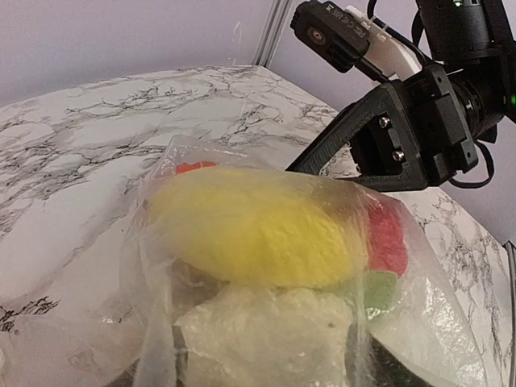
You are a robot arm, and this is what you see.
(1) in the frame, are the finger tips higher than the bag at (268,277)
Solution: No.
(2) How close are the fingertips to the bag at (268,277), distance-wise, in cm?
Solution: Around 3.5 cm to the bag at (268,277).
